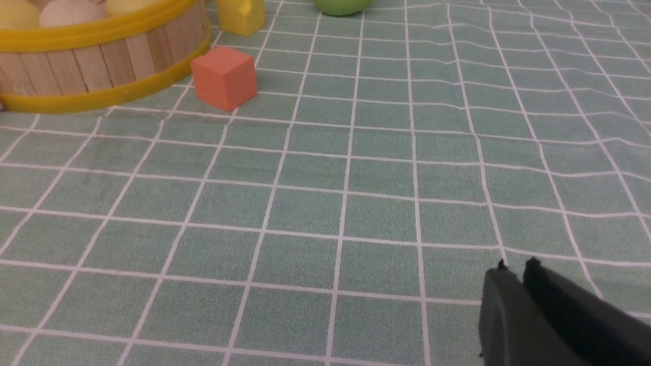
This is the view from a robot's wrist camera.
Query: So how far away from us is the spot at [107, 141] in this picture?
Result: 321 mm
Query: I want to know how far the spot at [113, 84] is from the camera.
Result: 347 mm
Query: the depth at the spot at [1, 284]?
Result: 229 mm
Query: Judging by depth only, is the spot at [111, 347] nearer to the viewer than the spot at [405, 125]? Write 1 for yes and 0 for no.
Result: 1
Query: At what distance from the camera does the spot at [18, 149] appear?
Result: 308 mm
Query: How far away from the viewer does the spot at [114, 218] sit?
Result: 266 mm
